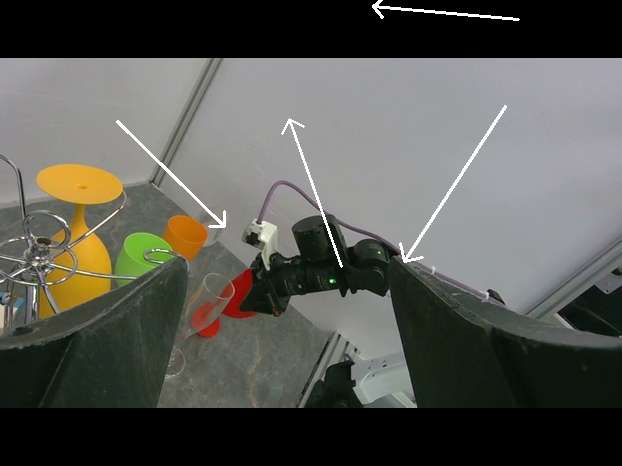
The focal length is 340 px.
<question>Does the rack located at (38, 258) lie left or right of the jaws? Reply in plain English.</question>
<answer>The rack located at (38, 258) lies to the gripper's left.</answer>
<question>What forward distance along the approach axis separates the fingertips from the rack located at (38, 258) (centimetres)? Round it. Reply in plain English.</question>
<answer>The forward offset of the rack located at (38, 258) from the gripper's fingertips along the gripper's axis is 6 cm.</answer>
